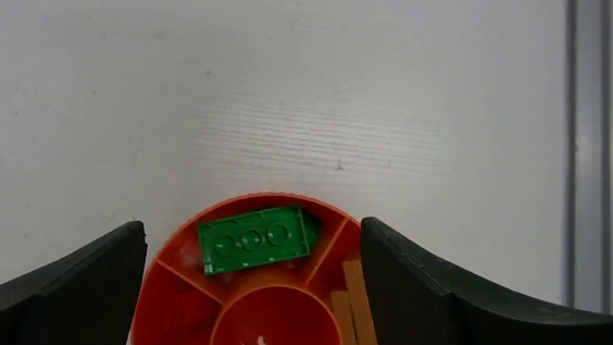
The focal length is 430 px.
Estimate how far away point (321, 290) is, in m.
0.23
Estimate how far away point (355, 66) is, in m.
0.34
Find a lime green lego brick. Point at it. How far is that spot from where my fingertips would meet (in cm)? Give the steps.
Where the fingertips would meet: pixel (252, 228), depth ≈ 14.9 cm
Lime green lego brick: pixel (269, 235), depth ≈ 25.5 cm
Ahead = object depth - fingertip depth = 25.5 - 14.9 = 10.6 cm
Right of the fingertips ≈ 0.6 cm
Down from the fingertips ≈ 1.8 cm
Distance = √(ahead² + right² + down²) = √(10.6² + 0.6² + 1.8²) = 10.8 cm
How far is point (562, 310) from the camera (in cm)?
7.0
